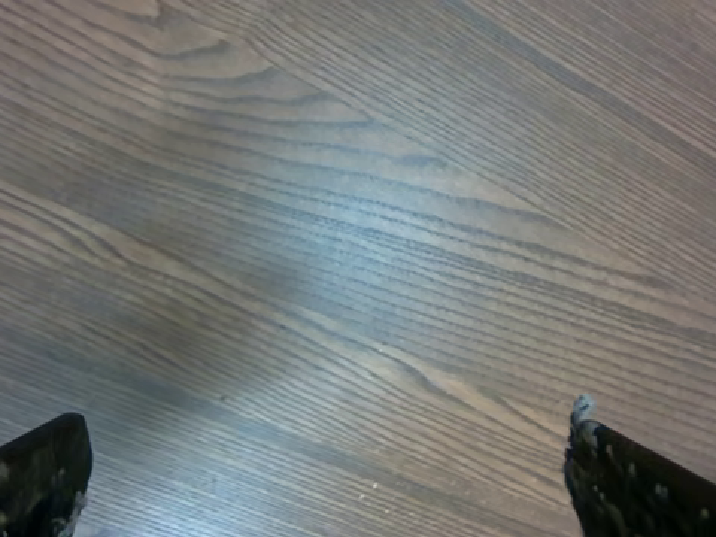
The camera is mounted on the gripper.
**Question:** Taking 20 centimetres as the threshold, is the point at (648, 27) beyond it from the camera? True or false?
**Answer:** true

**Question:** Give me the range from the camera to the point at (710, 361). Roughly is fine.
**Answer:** 36 centimetres

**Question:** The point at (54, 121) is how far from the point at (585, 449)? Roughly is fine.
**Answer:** 28 centimetres

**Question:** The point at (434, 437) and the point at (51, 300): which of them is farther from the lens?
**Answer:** the point at (434, 437)

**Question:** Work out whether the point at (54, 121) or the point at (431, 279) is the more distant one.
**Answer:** the point at (431, 279)

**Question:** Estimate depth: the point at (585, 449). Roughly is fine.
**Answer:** 9 centimetres

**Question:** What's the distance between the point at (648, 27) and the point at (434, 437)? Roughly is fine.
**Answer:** 31 centimetres

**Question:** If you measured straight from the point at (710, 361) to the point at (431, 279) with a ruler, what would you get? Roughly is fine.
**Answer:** 23 centimetres

